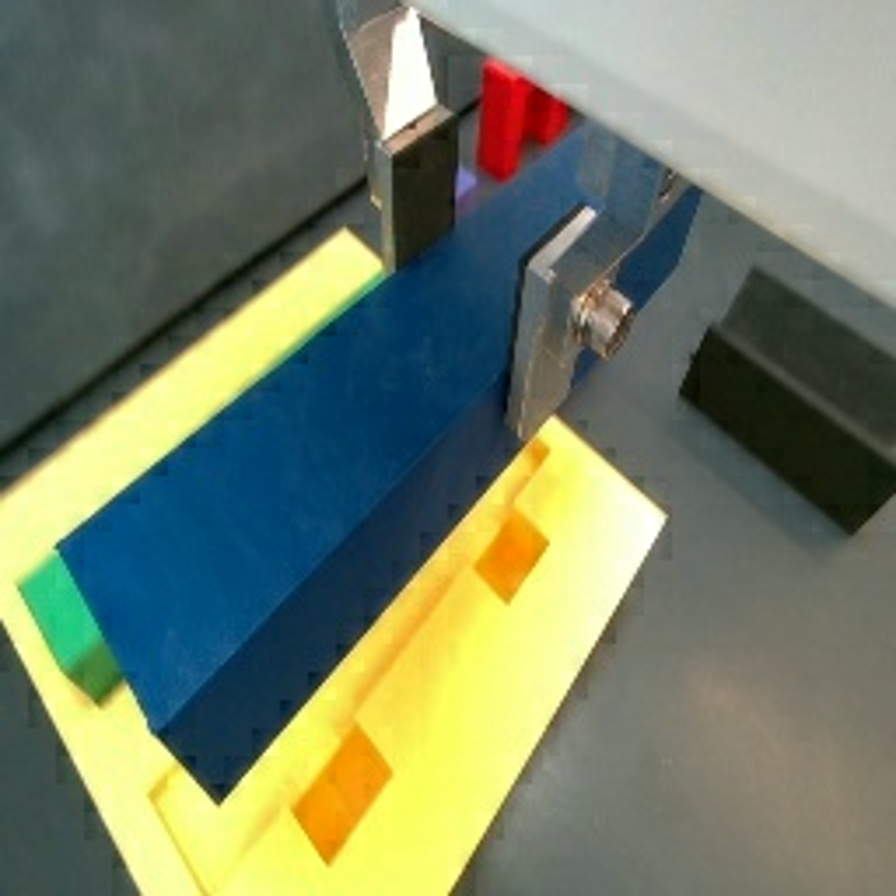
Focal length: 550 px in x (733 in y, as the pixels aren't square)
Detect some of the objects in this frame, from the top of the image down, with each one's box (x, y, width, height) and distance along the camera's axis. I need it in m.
1. red plastic block: [476, 60, 56, 122], 0.427 m
2. red plastic block: [525, 84, 45, 63], 0.480 m
3. yellow plastic board: [0, 234, 665, 662], 0.207 m
4. black plastic block: [682, 270, 214, 262], 0.313 m
5. green block: [18, 550, 104, 154], 0.202 m

